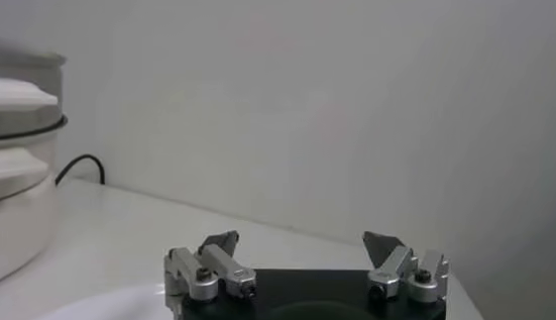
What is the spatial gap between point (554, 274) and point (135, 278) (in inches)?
23.61

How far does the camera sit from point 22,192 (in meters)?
0.332

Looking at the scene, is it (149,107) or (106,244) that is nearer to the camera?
(106,244)

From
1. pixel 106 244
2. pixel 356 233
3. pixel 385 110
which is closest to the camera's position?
pixel 106 244

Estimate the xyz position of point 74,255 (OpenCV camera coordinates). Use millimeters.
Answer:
(-240, 113, 393)

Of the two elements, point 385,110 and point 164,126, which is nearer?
point 385,110

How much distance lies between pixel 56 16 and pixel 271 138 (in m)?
0.430

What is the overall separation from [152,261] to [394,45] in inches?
17.27

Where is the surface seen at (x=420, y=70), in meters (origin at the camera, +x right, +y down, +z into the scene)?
(0.207, -0.130, 0.473)

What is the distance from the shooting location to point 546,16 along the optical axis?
1.404ft

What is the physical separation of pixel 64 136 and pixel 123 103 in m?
0.145

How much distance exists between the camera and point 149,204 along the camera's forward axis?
0.569m

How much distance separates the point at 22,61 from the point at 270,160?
341mm

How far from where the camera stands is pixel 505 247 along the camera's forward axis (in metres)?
0.499

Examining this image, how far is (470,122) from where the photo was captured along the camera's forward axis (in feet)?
1.551

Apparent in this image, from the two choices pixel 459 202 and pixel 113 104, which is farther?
pixel 113 104

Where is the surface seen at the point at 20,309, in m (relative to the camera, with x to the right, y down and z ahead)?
(-0.233, 0.135, 0.303)

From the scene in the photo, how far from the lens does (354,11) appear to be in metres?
0.476

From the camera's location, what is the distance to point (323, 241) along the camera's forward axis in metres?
0.541

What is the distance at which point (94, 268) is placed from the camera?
0.378m

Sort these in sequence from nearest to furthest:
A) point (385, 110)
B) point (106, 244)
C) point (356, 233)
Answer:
1. point (106, 244)
2. point (385, 110)
3. point (356, 233)

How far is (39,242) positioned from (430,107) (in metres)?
0.526

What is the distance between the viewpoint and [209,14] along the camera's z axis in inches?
20.45
